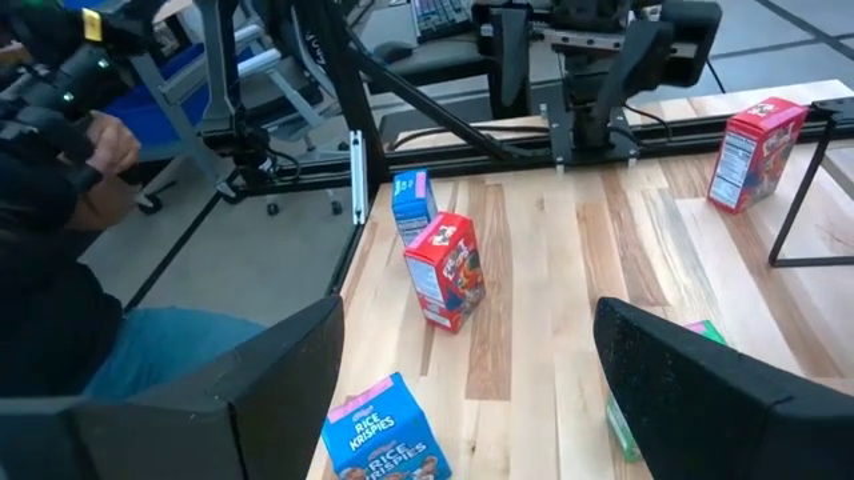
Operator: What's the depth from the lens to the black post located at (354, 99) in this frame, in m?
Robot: 0.669 m
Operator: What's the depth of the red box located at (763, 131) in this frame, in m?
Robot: 0.472 m
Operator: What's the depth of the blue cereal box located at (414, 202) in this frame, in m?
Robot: 0.509 m
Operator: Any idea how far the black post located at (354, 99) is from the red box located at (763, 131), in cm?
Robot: 53.4 cm
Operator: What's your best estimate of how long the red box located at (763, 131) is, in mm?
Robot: 141 mm
